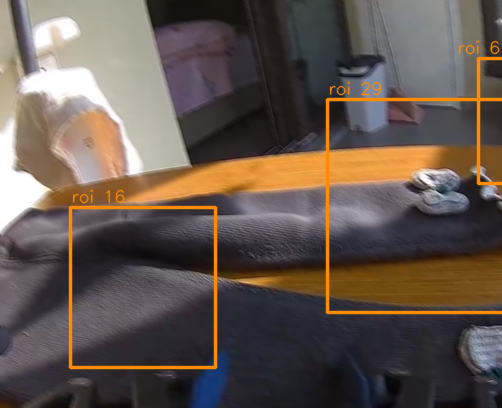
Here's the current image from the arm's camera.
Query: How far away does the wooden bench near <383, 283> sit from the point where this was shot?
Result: Around 20.5 cm.
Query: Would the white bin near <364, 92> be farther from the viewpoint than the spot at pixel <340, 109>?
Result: No.
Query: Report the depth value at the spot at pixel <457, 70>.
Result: Its depth is about 203.9 cm.
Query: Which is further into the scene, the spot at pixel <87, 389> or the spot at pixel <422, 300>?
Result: Looks like the spot at pixel <422, 300>.
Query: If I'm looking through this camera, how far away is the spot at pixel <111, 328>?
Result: I'd estimate 21.2 cm.
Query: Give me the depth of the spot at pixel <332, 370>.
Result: 15.3 cm.
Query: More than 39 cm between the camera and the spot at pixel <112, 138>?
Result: Yes.
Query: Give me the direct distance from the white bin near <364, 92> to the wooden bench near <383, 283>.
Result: Straight line: 187.0 cm.
